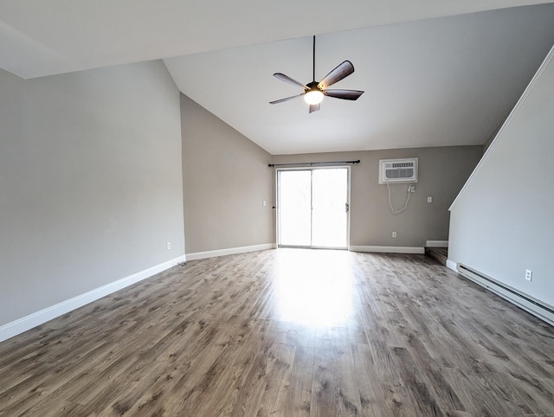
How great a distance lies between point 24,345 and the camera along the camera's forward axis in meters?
1.96

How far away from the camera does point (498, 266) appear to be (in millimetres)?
2922

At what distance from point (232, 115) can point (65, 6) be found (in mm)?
3167

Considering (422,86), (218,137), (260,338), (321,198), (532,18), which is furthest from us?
(321,198)

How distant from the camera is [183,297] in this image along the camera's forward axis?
9.54 feet

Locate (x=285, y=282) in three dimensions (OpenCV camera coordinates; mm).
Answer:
(124, 1113, 3414)

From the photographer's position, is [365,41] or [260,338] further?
[365,41]

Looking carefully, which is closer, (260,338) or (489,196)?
(260,338)

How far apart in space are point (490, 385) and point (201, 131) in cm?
504

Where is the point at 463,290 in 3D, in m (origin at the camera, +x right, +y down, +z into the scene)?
(2.53, 1.11, 3.08)

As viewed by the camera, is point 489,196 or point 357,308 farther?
point 489,196

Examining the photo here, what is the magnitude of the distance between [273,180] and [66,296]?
4343 millimetres

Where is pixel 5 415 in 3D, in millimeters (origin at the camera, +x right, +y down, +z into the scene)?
(-1561, 1193, 1307)

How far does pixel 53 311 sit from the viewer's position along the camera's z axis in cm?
238

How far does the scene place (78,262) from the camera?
2.62 m

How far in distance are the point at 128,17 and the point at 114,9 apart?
8cm

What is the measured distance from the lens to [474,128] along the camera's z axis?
14.4 ft

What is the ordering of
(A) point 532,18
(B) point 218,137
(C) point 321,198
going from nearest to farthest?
(A) point 532,18 → (B) point 218,137 → (C) point 321,198

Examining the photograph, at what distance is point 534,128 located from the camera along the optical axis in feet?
7.91

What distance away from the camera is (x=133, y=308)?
261 cm

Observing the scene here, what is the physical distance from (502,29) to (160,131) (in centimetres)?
488

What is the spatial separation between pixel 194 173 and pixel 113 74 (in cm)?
193

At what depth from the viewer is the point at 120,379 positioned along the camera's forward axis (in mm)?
1572
